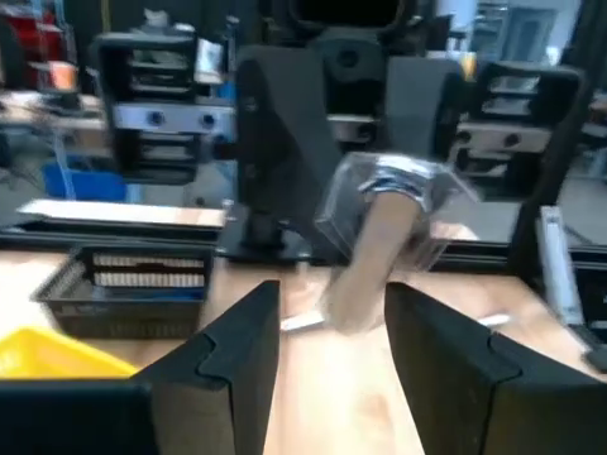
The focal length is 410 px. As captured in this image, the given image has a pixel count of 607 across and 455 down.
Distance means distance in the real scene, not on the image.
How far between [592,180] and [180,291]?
4.377 meters

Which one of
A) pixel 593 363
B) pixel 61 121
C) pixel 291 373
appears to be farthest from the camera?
pixel 61 121

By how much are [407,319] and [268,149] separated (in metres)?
0.085

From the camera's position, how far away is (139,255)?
1.520 ft

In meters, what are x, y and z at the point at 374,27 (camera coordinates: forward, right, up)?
(0.166, 0.029, 0.081)

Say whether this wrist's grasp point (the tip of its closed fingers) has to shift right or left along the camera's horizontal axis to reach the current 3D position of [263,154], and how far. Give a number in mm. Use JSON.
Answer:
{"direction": "left", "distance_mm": 23}

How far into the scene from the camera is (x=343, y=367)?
38.2 centimetres

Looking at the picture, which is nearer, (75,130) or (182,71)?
(182,71)

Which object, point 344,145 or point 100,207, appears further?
point 100,207

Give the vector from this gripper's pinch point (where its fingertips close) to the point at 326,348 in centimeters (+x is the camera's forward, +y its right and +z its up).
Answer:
(29.6, 1.4, -10.0)

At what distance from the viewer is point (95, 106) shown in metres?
1.838

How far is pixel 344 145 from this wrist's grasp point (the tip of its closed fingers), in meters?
0.077

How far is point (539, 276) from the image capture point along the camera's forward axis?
0.548 metres

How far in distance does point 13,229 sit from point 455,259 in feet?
1.994

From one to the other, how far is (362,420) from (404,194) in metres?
0.290

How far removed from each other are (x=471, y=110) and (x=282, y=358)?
29.0cm

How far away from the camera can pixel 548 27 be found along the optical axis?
388.4 cm

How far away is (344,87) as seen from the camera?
164mm

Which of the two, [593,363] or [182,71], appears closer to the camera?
[182,71]

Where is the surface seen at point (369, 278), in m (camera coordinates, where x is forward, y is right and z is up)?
(0.095, 0.015, -0.012)

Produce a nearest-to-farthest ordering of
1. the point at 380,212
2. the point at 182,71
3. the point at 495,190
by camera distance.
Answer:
the point at 380,212
the point at 182,71
the point at 495,190

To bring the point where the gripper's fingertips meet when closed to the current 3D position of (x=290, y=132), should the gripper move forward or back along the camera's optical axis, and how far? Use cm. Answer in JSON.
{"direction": "forward", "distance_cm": 2.1}

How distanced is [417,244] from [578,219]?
10.820 feet

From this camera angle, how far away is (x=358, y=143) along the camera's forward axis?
0.164m

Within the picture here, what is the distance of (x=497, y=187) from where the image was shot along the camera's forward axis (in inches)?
7.49

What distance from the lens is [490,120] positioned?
6.83 inches

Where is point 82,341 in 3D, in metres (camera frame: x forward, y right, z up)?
(0.382, -0.209, -0.109)
